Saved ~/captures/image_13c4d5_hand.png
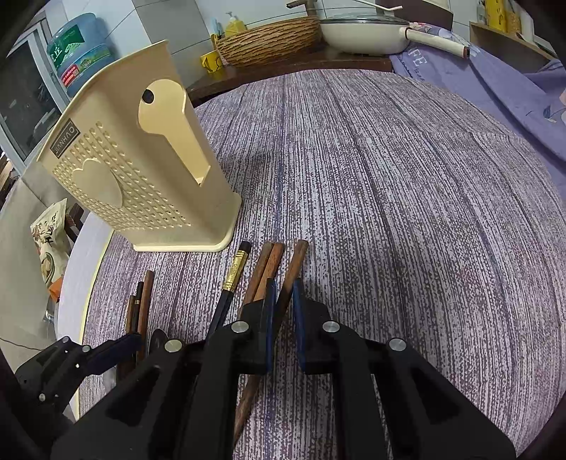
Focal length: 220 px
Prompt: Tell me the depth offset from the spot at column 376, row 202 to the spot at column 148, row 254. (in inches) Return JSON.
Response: {"result_in": 1.4}

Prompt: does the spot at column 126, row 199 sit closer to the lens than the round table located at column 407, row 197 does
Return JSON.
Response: {"result": true}

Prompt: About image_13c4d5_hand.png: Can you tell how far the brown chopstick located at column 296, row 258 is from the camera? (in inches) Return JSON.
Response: {"result_in": 5.7}

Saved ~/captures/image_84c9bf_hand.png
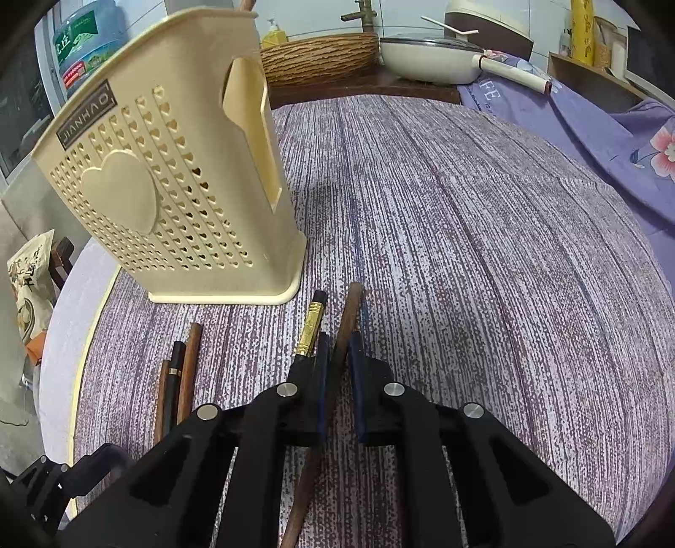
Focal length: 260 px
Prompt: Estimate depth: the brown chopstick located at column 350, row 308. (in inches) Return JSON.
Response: {"result_in": 5.6}

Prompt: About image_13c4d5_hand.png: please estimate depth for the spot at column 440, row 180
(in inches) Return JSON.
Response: {"result_in": 6.1}

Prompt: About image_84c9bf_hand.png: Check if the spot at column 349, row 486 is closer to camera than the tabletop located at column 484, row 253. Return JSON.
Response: {"result": true}

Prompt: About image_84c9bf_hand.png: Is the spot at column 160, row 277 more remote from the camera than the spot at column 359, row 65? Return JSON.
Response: {"result": false}

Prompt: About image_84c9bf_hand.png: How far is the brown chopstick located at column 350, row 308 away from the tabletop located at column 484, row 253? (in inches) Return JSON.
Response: {"result_in": 4.0}

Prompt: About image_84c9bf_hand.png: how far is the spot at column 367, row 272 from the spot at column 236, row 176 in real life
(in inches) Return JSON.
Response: {"result_in": 3.9}

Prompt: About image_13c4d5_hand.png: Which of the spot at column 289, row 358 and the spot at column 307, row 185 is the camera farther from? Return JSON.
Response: {"result": "spot at column 307, row 185"}

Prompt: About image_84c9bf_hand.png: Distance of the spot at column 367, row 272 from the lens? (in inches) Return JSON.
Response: {"result_in": 6.4}

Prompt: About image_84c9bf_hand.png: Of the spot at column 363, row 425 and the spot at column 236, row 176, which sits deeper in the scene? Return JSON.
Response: {"result": "spot at column 236, row 176"}

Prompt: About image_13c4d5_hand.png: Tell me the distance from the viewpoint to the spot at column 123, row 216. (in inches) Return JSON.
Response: {"result_in": 6.0}

